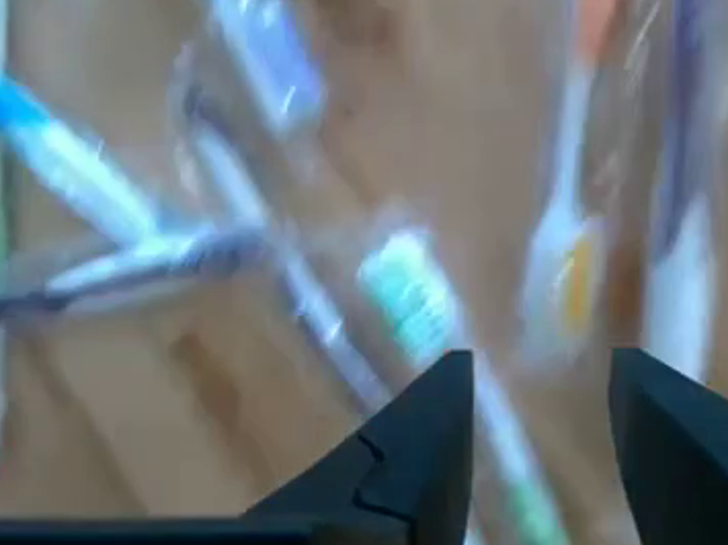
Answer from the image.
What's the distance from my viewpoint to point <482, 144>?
0.155 meters.
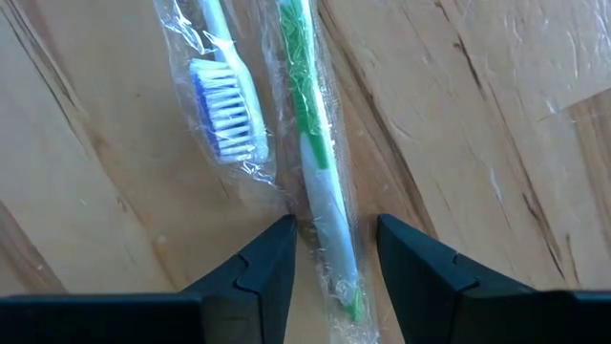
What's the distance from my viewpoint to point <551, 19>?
0.083 meters.
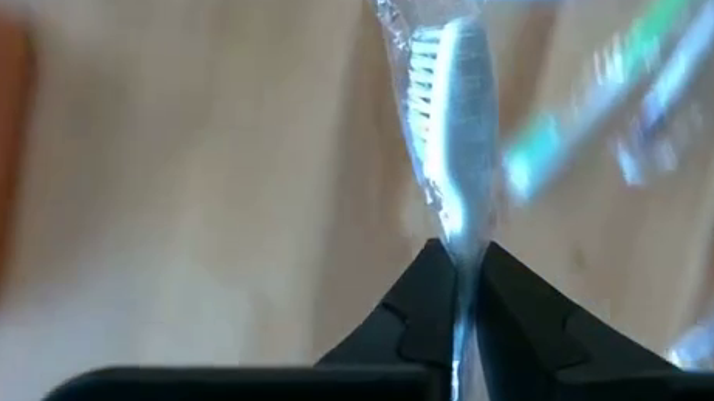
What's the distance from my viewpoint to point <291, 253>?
0.246 meters.
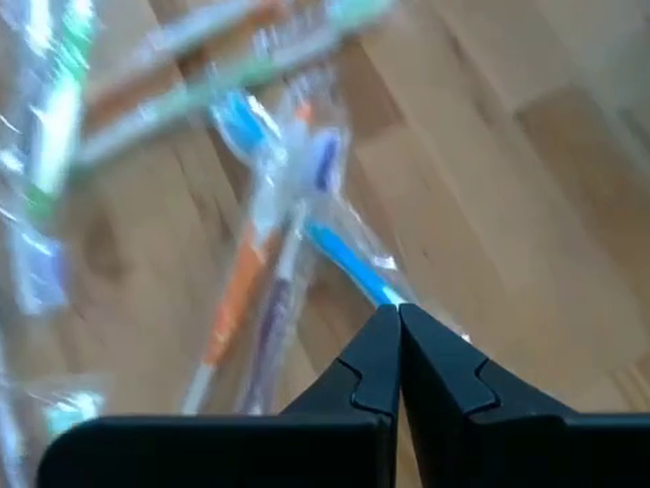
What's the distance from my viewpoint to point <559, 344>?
0.165 meters.
